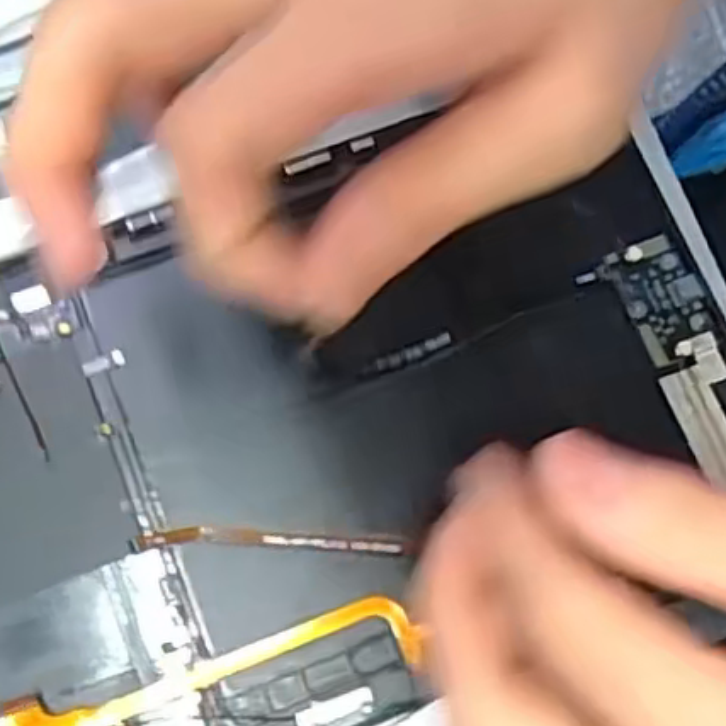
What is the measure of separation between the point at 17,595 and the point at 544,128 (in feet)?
0.585

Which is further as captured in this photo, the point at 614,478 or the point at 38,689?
the point at 38,689

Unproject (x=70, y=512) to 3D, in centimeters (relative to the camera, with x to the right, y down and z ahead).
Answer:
(-8.0, 4.1, 26.3)

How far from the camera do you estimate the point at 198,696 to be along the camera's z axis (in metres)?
0.253

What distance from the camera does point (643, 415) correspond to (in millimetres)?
285

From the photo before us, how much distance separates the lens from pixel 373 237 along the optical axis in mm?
190

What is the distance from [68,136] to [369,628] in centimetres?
14.9

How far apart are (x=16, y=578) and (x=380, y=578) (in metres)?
0.098

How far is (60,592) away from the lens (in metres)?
0.257

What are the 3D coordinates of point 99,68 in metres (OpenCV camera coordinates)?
(-0.049, -0.054, 0.180)

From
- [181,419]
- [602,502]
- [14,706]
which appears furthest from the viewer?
[181,419]

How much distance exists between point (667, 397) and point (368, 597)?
0.103 meters

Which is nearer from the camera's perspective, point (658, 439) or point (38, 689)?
point (38, 689)

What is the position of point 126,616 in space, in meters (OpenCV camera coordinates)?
(-0.063, 0.068, 0.257)

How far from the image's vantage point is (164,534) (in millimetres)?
262

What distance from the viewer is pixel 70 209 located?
186mm

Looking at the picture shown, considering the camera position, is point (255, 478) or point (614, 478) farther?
point (255, 478)

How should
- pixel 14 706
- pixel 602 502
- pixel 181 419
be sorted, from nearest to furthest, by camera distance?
pixel 602 502 → pixel 14 706 → pixel 181 419

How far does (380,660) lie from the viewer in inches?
10.18

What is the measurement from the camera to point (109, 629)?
0.255 metres

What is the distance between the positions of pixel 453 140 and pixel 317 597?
0.133 meters

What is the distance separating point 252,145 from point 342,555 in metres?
0.131

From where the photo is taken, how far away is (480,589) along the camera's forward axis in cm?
21.1
